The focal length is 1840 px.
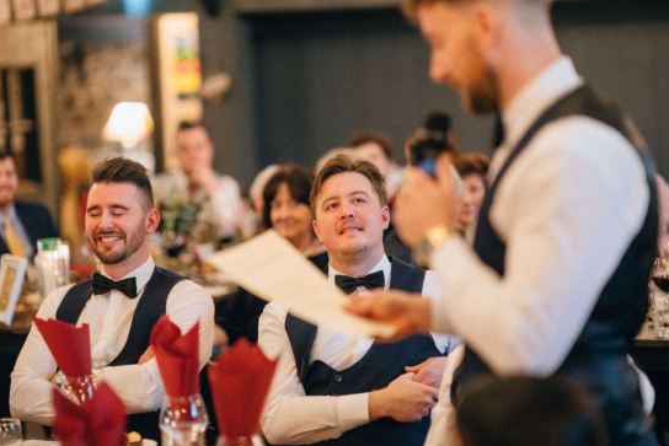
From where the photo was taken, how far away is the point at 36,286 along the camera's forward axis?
7938 mm

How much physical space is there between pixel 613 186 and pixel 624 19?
10579mm

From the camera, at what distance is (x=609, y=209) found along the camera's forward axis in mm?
2687

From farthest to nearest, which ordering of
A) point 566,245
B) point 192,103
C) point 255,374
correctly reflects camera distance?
point 192,103 → point 255,374 → point 566,245

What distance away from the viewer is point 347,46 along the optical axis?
14152 millimetres

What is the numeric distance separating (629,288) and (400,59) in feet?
36.7

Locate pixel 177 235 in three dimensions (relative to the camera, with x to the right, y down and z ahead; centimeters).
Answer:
(-86, 7, 1011)

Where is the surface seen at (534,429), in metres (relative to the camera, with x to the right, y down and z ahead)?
(0.26, 0.27, 2.38)

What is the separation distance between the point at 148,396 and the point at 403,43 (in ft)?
29.9

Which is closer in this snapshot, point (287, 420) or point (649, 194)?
point (649, 194)

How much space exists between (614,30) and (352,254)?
8.23 m

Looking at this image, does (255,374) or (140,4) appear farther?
(140,4)

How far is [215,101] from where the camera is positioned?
14048mm

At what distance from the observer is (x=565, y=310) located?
2.65 metres

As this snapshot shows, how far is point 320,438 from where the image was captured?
495 cm

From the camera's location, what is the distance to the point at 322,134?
47.4 ft

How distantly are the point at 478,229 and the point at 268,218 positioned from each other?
4.83 m

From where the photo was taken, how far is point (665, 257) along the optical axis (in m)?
6.89

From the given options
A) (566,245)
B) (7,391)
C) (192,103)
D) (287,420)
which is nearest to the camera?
(566,245)

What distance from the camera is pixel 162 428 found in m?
3.58

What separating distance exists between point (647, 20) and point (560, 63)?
10.3m

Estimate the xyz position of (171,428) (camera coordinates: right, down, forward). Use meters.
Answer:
(-0.32, 0.40, 3.56)
